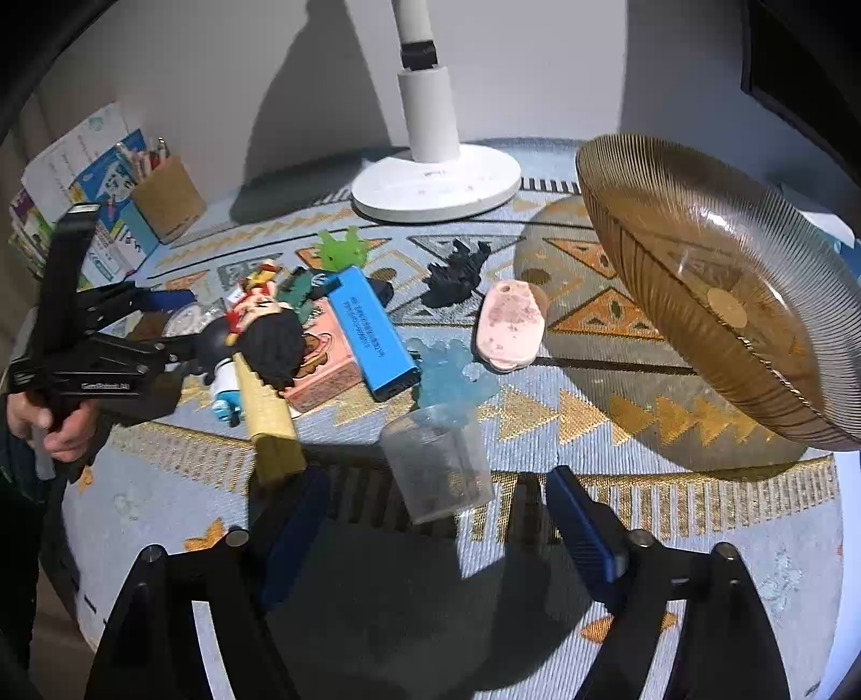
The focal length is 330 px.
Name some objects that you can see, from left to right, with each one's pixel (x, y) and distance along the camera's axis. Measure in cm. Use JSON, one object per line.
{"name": "green toy", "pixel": [295, 291], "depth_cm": 17.8}
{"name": "pink box", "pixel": [329, 367], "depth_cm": 15.2}
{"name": "green toy", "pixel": [334, 255], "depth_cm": 20.8}
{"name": "blue box", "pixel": [388, 369], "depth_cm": 15.3}
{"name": "clear plastic cup", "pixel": [436, 455], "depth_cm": 11.8}
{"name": "translucent blue toy", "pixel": [450, 373], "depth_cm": 14.4}
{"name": "black toy figure", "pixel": [451, 285], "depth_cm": 17.4}
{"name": "pink oval object", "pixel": [511, 326], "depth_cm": 16.0}

